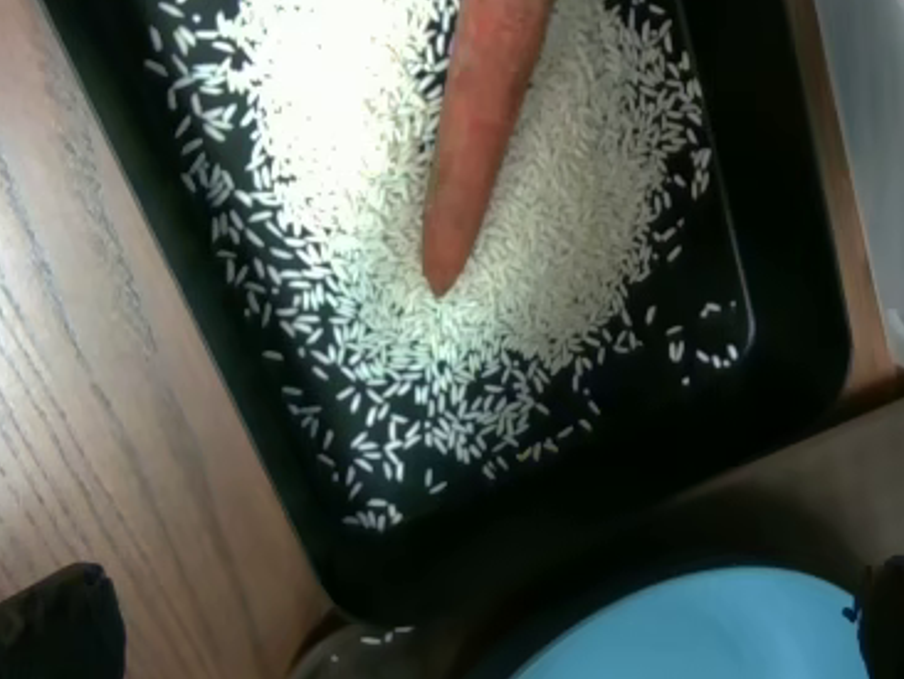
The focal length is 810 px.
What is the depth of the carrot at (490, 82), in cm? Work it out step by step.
True size: about 2.2 cm
Endpoints: (449, 74), (524, 89)
Size in pixels = sqrt((524 - 449)^2 + (89 - 74)^2) = 76 px
Distance from the camera = focal length * true size / size in pixels = 810 * 2.2 / 76 = 23.4 cm
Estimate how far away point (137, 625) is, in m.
0.26
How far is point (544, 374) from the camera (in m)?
0.28
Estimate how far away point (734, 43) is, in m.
0.25
